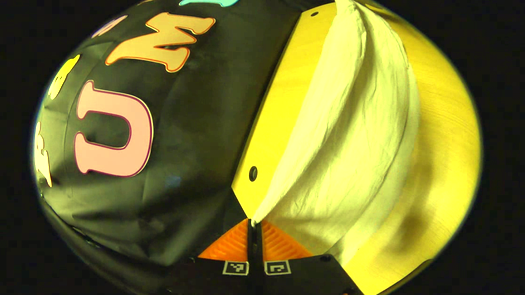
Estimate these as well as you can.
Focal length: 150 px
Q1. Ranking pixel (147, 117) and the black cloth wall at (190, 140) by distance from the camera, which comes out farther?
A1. It's the black cloth wall at (190, 140).

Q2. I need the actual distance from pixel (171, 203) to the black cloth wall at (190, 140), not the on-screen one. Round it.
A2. My estimate is 28 centimetres.

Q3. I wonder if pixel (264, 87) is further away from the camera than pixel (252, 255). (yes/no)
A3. Yes.

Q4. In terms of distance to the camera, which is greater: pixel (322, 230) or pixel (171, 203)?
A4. Pixel (171, 203), it's more distant.

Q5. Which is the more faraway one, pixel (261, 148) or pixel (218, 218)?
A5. It's pixel (218, 218).

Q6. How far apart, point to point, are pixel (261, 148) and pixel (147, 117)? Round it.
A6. About 38 centimetres apart.

